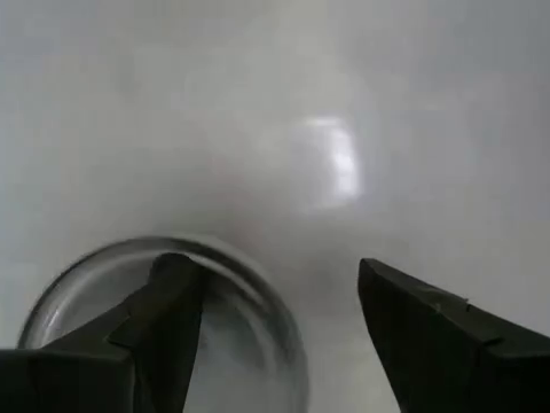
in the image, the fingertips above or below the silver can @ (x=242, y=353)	above
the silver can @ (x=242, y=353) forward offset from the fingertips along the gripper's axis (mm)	16
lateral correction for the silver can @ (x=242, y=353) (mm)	13 to the left
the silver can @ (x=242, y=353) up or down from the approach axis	down
